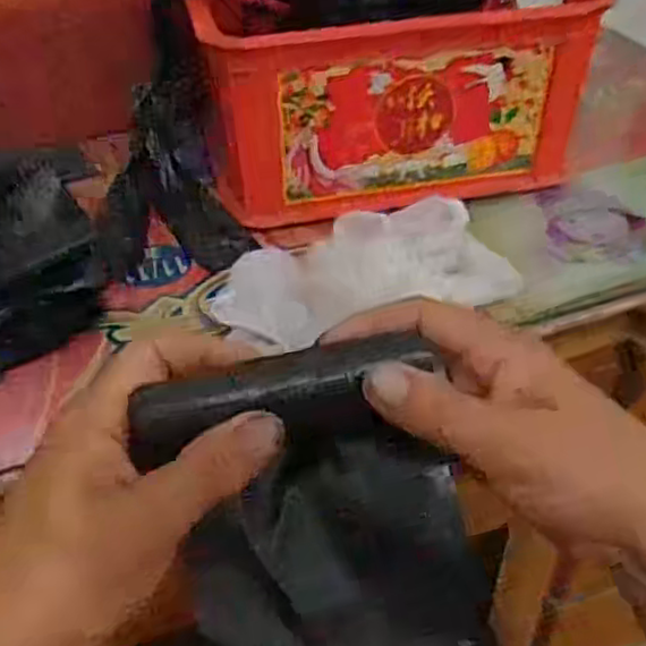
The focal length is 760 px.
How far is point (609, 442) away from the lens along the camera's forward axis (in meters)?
0.27

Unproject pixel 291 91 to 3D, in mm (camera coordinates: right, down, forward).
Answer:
(-22, -166, 549)

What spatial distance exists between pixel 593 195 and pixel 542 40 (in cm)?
15.0

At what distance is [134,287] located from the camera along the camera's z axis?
55.8cm

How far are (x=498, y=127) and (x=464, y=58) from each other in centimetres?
7.0

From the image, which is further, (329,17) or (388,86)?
(329,17)

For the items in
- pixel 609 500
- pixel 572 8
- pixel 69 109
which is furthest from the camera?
pixel 69 109

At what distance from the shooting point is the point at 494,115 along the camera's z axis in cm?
60.2

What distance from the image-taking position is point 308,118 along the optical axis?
1.853ft

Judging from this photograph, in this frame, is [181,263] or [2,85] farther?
[2,85]

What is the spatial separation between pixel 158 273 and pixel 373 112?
202mm

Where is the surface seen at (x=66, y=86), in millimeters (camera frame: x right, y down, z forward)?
(-231, -213, 691)

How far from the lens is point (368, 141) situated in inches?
23.27

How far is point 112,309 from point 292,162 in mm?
174

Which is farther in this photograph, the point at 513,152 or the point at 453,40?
the point at 513,152

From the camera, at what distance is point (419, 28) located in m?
0.55

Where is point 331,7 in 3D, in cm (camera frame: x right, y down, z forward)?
(0.7, -26.3, 64.0)

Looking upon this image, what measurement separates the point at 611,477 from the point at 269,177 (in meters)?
0.38

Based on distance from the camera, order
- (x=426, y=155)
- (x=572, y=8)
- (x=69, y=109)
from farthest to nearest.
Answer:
1. (x=69, y=109)
2. (x=426, y=155)
3. (x=572, y=8)

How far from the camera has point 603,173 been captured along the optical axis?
2.234 ft

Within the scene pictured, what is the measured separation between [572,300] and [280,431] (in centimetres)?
35.5

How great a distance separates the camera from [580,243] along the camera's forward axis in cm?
59.9

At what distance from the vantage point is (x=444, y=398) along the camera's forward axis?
0.26 metres
